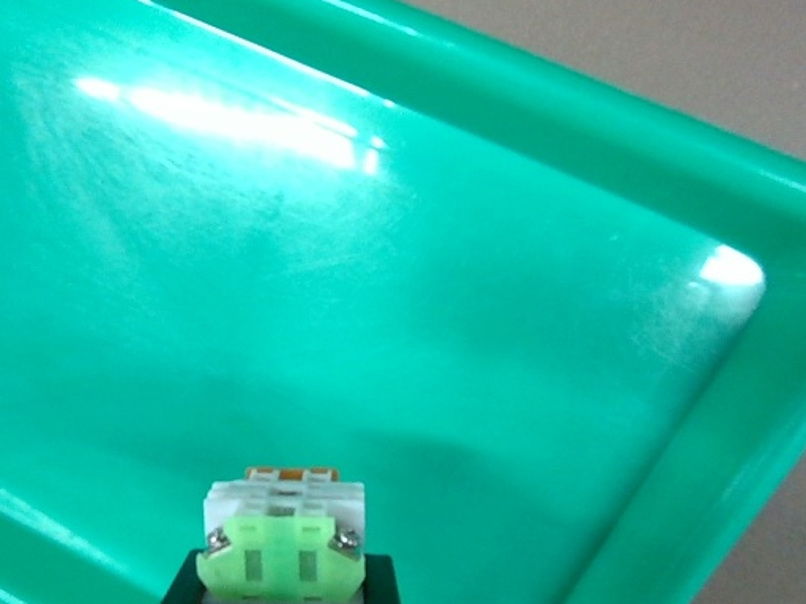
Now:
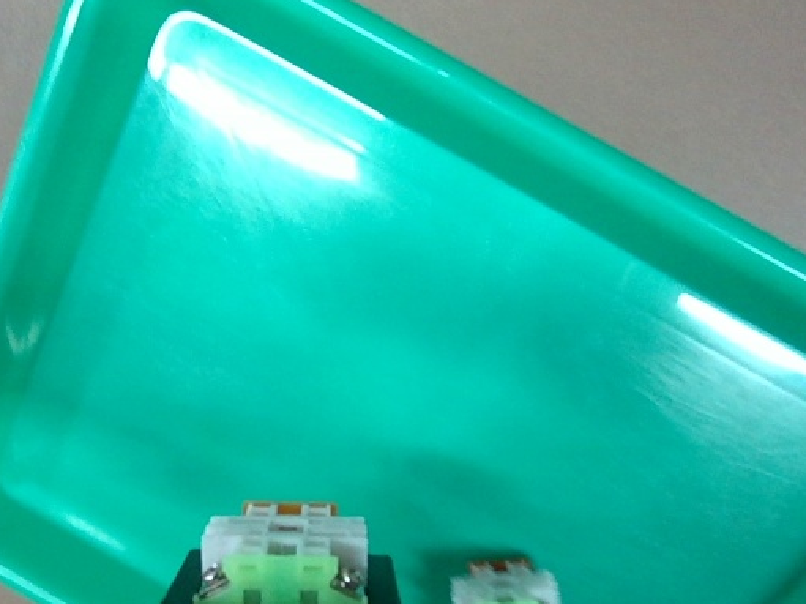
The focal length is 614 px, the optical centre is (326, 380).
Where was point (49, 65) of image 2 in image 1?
out of view
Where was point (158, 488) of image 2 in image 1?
[5, 422]
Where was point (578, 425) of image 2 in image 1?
[392, 306]
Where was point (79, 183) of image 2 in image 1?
out of view
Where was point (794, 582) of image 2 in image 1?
[651, 462]
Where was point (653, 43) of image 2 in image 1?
out of view
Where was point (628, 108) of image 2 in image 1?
out of view
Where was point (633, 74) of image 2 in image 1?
out of view
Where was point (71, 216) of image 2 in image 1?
out of view
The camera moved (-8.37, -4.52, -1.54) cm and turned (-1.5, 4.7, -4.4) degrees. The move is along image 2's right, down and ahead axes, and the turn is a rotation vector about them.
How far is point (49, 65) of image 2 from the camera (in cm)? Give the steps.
In image 1: out of view, so can't triangulate
Depth by eye ≈ 18.9 cm
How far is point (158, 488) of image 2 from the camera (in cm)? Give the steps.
In image 1: (5, 422)
Lens distortion: small
With the camera's turn undone = (5, 422) rotated by (1.5, -4.7, 4.4) degrees = (-64, 380)
Shift in x = -64 - 158 = -222 px
Pixels from centre = -64 - 326 = -390 px
Depth = (focal length * move right - pixels from centre * move ahead) / shift = (614 * (-8.37) - (-390) * (-1.54)) / (-222) = (-5139.18 - 600.6) / (-222) = -5739.78 / (-222) = 25.9 cm
